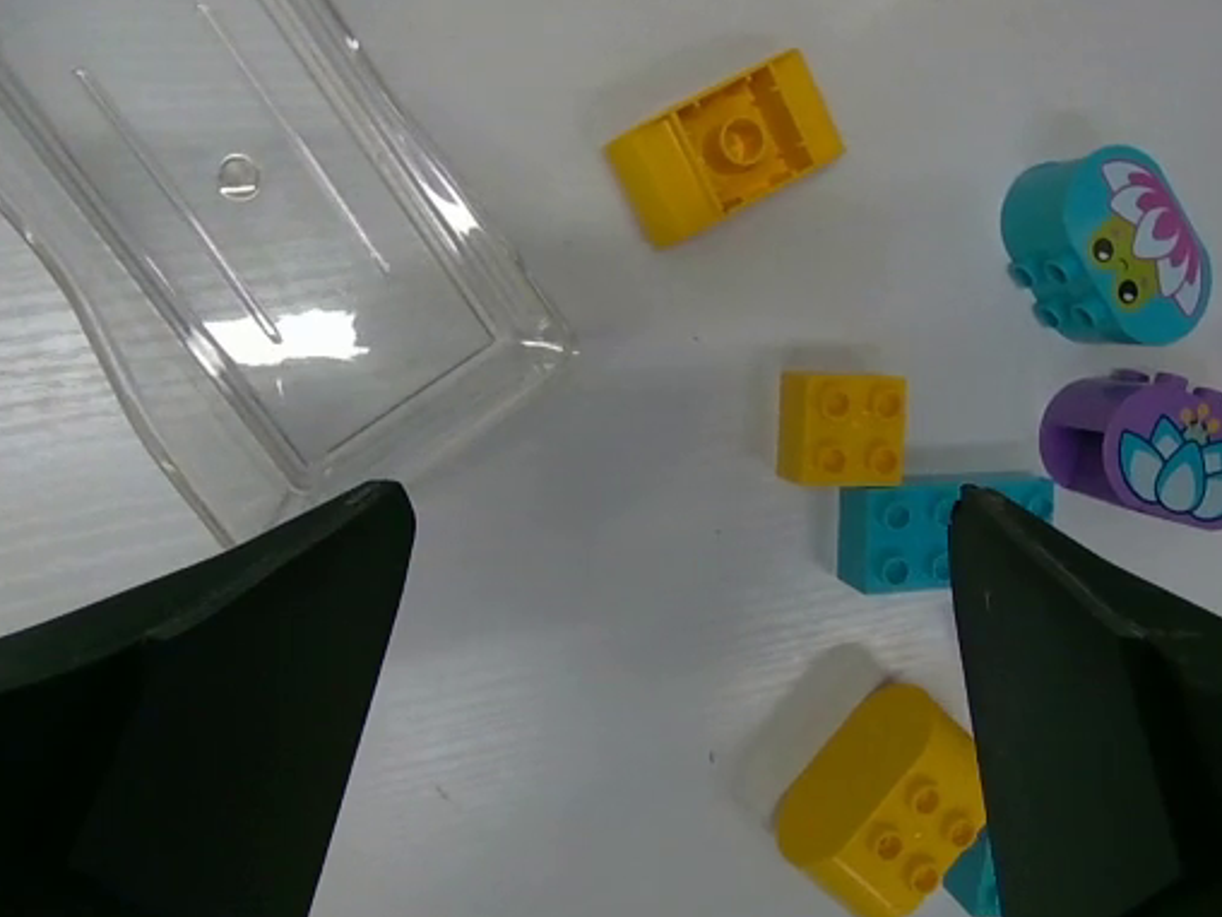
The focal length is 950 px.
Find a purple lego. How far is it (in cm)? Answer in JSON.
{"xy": [1148, 444], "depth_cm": 28.2}
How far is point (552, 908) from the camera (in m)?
0.272
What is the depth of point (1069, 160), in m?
0.302
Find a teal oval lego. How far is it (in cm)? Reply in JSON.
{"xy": [1107, 249], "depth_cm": 27.2}
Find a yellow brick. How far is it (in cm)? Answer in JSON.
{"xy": [881, 814], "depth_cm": 25.7}
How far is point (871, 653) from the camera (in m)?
0.295
